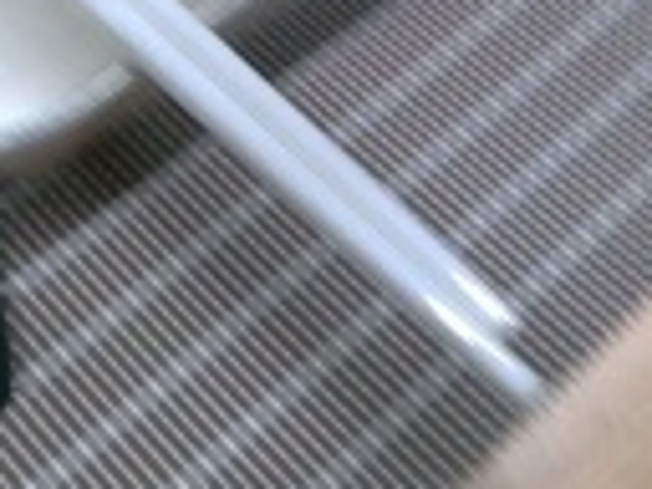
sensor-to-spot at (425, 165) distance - 165mm
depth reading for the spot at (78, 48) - 177mm
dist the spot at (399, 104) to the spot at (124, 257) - 47mm
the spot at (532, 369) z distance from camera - 149mm
